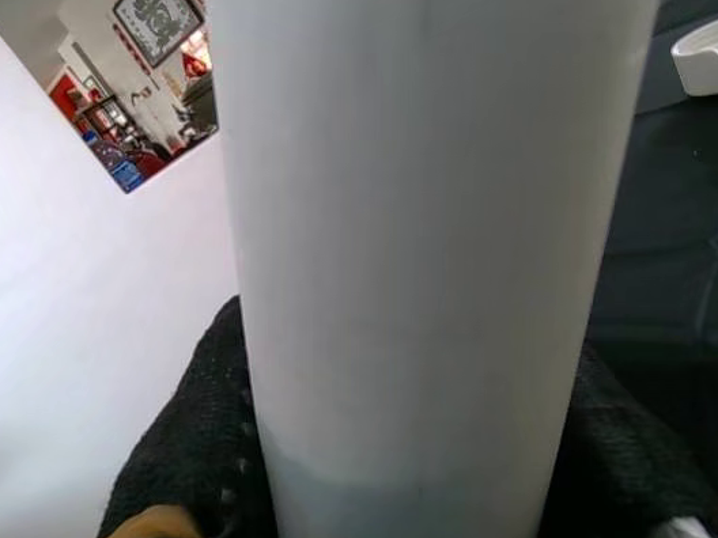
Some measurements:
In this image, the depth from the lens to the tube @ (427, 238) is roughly five centimetres.
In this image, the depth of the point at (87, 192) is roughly eighty-four centimetres.
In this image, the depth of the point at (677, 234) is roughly thirty centimetres.
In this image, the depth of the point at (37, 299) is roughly eighty-two centimetres.
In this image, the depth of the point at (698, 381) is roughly twenty-three centimetres.
